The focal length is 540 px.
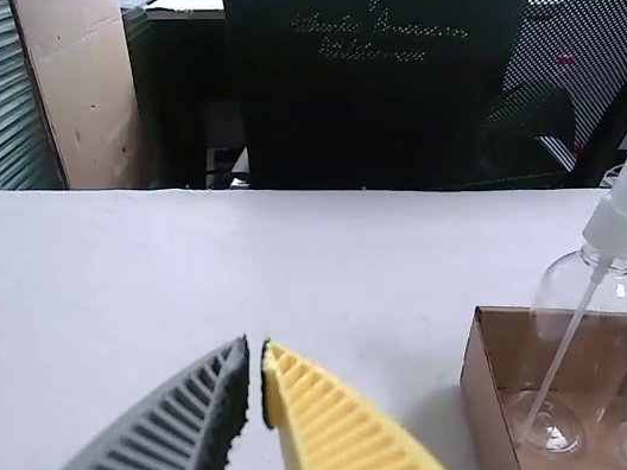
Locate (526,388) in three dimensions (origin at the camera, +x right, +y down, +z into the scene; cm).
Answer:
(9.4, 6.8, 24.8)

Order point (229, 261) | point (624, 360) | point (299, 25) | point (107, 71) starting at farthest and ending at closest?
1. point (107, 71)
2. point (299, 25)
3. point (229, 261)
4. point (624, 360)

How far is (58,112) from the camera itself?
0.577 meters

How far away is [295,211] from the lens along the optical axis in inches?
14.46

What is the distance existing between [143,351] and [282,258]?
100 mm

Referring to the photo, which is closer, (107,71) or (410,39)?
(410,39)

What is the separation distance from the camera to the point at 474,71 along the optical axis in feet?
1.691

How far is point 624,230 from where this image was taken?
0.193m

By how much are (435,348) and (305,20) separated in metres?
0.321

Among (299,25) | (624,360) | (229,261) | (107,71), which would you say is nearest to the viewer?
(624,360)

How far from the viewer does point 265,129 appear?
53.7 centimetres

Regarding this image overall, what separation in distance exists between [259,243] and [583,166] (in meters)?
0.407

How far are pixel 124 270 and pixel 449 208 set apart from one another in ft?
0.717

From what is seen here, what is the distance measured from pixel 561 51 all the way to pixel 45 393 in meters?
0.506

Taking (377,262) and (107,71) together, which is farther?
(107,71)

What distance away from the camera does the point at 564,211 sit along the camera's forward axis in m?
0.385

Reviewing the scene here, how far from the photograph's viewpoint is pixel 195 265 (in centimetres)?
32.1

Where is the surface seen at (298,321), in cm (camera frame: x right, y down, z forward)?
(-0.8, 4.6, 28.8)

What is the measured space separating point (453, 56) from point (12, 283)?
409mm

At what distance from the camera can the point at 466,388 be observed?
250 mm

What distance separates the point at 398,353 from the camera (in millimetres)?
274

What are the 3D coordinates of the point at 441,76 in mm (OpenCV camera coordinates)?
(119, -149, 516)

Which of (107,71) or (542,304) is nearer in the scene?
(542,304)
